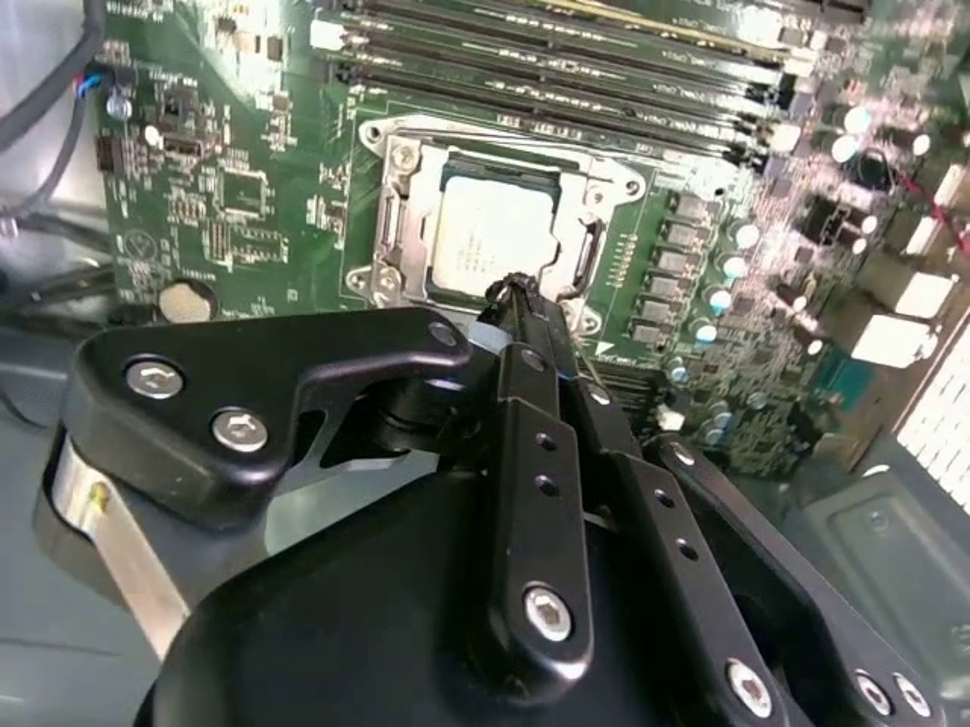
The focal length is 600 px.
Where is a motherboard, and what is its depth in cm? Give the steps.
Location: (716, 174)
Edge pixels: (112, 237), (960, 237)
Apparent size = 960 - 112 = 848 px
Actual size ≈ 31.2 cm
Distance from the camera = focal length · actual size / apparent size = 600 · 31.2 / 848 = 22.1 cm
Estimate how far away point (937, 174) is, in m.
0.205
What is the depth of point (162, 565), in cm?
6.7
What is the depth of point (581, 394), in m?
0.124
